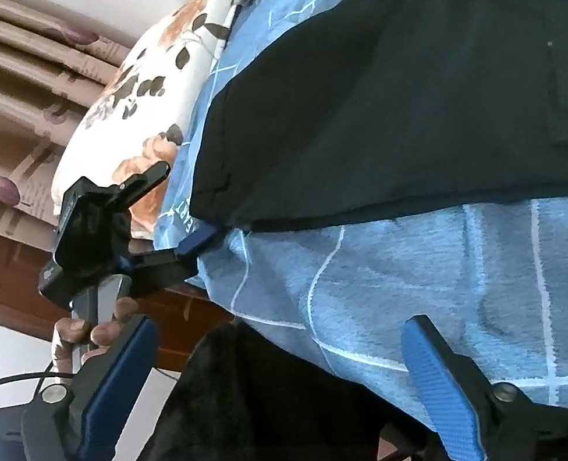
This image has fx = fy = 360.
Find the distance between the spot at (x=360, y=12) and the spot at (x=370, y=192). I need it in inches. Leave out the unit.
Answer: 6.1
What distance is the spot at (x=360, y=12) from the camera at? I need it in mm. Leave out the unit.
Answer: 232
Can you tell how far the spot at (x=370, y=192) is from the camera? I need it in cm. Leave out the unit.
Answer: 18.1
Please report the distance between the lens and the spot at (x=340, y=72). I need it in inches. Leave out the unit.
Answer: 9.4
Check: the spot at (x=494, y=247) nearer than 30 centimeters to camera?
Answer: yes
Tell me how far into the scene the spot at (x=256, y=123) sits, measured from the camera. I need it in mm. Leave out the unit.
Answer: 305
